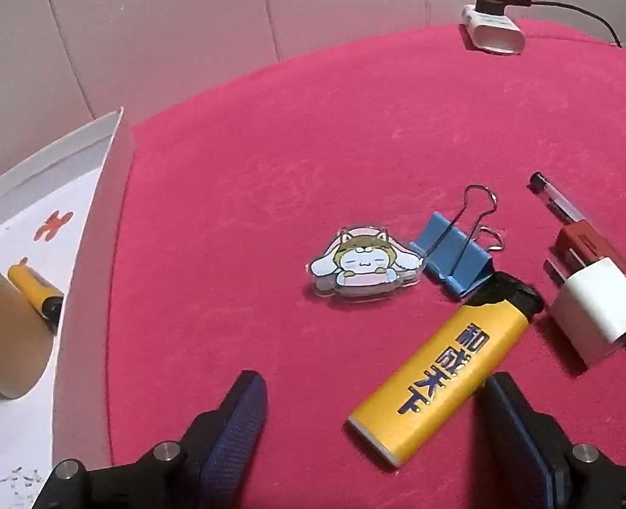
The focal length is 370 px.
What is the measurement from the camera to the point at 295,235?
0.566 ft

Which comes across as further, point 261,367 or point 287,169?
point 287,169

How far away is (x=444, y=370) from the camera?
4.12 inches

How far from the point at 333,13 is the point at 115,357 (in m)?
0.365

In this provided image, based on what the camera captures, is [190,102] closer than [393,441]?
No

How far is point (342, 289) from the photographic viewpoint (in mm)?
137

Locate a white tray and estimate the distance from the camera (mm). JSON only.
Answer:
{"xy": [94, 206], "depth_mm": 168}

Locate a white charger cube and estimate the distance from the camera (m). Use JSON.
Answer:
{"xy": [599, 311], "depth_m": 0.092}

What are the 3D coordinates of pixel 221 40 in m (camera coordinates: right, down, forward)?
(-0.095, -0.205, 0.310)

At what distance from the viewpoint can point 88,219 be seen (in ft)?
0.516

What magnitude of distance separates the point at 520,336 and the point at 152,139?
29.5 centimetres

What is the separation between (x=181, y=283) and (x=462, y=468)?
0.455 ft

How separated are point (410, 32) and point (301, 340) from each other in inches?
15.36

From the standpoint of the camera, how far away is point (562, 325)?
11.0 centimetres

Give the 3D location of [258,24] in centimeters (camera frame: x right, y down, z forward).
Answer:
(-6.2, -22.4, 31.4)

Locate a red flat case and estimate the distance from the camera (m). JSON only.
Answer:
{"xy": [591, 243], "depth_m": 0.122}

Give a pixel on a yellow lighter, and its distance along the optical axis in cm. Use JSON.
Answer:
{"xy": [439, 369], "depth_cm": 10.5}

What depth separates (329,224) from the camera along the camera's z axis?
0.173m

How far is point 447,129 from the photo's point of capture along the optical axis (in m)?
0.213

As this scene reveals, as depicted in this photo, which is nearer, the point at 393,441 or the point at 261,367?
the point at 393,441

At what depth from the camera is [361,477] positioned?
0.324 feet

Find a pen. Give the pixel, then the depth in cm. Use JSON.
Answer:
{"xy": [560, 206], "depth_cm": 15.0}

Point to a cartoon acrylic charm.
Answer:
(356,267)
